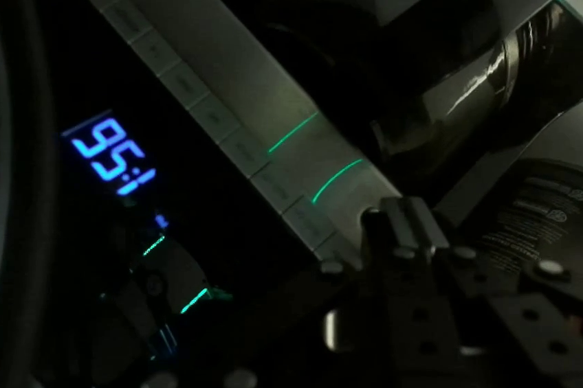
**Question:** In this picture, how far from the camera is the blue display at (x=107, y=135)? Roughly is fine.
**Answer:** The z-distance from the camera to the blue display at (x=107, y=135) is 16cm.

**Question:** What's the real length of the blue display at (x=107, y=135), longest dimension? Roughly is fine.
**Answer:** Based on the photo, the length of the blue display at (x=107, y=135) is estimated at 3cm.

